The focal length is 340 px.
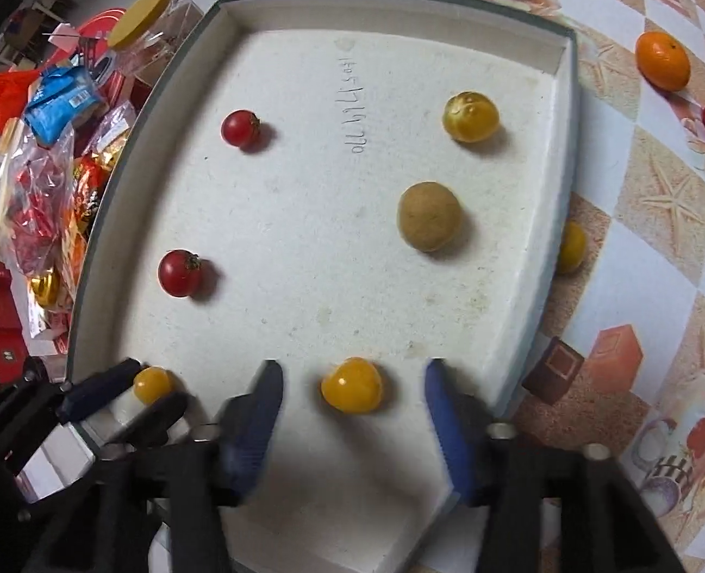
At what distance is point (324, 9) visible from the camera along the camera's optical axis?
141mm

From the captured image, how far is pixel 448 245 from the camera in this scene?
0.132 meters

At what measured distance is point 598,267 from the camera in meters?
0.117

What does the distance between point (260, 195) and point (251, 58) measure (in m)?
0.102

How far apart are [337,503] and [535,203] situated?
0.162m

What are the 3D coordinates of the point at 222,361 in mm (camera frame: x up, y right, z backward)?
(-36, -63, -151)

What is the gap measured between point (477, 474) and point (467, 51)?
0.184 meters

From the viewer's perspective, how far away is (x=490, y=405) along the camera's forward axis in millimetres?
97

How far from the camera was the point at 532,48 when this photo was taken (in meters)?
0.115

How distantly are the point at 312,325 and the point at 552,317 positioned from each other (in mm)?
103

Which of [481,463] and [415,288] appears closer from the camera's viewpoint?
[481,463]

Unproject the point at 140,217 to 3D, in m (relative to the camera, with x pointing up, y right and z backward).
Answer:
(0.042, -0.129, -0.171)

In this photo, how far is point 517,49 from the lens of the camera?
4.77 inches

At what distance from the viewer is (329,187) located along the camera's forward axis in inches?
5.70

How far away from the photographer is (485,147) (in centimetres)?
13.1

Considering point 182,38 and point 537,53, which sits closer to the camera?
point 537,53

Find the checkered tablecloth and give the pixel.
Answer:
[644, 261]

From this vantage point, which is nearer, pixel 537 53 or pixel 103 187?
pixel 537 53

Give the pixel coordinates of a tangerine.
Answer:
[663,61]
